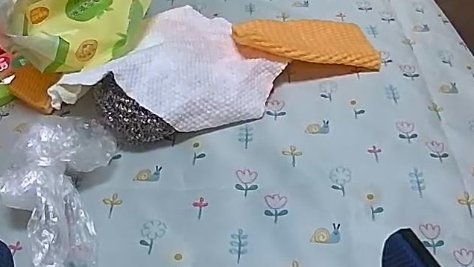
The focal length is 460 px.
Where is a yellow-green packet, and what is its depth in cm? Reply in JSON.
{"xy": [74, 7], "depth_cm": 40.0}
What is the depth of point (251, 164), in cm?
33.3
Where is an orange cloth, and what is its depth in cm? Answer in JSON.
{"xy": [305, 44], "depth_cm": 40.0}
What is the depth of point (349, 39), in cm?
41.0
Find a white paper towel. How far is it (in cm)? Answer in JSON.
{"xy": [201, 74], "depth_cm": 36.3}
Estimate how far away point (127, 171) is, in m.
0.344
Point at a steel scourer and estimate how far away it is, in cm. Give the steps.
Position in the image: (127, 115)
Endpoints: (96, 89), (157, 143)
Size in pixels = √((157 − 96)² + (143 − 89)²) = 81 px
Physical size ≈ 6.2 cm
Depth = focal length × physical size ÷ size in pixels = 460 × 6.2 ÷ 81 = 35.2 cm
